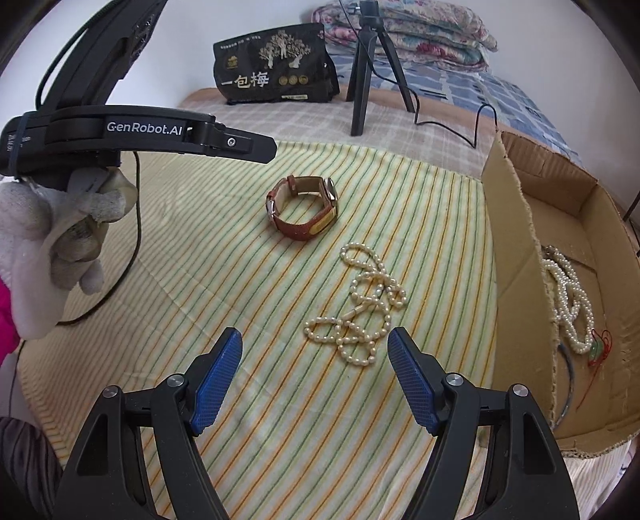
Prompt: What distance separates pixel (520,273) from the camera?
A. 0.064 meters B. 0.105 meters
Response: B. 0.105 meters

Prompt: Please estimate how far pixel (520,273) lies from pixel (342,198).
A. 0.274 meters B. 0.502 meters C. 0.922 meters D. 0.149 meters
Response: D. 0.149 meters

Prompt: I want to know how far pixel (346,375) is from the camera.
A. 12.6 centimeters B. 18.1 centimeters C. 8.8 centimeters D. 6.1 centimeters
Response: A. 12.6 centimeters

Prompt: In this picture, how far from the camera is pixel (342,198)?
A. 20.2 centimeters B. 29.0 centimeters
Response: A. 20.2 centimeters

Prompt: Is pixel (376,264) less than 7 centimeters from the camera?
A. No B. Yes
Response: A. No

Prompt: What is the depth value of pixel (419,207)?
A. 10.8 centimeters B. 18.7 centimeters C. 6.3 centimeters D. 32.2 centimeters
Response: B. 18.7 centimeters

